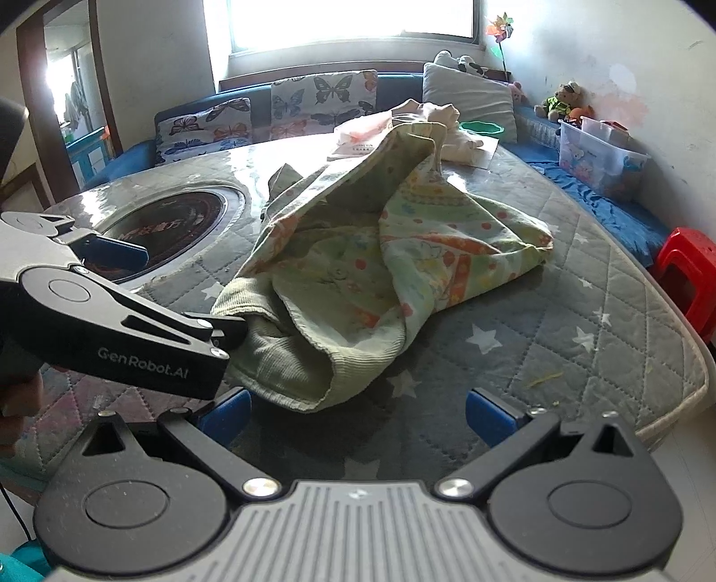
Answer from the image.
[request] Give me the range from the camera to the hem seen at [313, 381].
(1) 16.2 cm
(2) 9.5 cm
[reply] 1
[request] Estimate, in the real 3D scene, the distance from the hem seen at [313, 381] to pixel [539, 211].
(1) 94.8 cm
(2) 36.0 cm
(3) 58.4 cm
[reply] 2
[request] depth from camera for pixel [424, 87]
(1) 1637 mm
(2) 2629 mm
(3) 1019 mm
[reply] 1
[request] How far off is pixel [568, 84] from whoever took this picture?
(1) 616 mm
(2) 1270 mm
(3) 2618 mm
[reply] 2
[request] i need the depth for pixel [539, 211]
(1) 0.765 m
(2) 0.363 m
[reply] 2
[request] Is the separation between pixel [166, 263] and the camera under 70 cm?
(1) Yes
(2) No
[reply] 1
